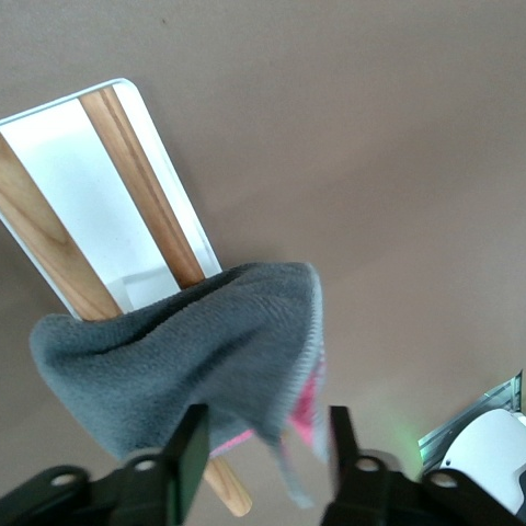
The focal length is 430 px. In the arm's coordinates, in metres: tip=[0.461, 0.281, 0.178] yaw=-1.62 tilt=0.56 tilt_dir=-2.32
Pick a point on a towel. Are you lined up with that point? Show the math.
Towel: at (232, 344)
Spot straight below the gripper: (269, 428)
Gap right in the picture ≈ -0.002 m
Gap up in the picture ≈ 0.018 m
Picture right, in the arm's axes = (cos(yaw), sin(yaw)) = (cos(-1.62), sin(-1.62)) = (-0.049, -0.999)
Picture up, in the arm's axes = (-sin(yaw), cos(yaw)) = (0.999, -0.049)
Move = gap right × picture right + gap up × picture up = -0.002 × (-0.049, -0.999) + 0.018 × (0.999, -0.049) = (0.018, 0.001) m
New position = tip + move = (0.461, 0.281) + (0.018, 0.001) = (0.479, 0.282) m
Distance to move = √(0.018² + 0.001²) = 0.018 m
Lined up (within 0.02 m)? 0.018 < 0.02, so yes
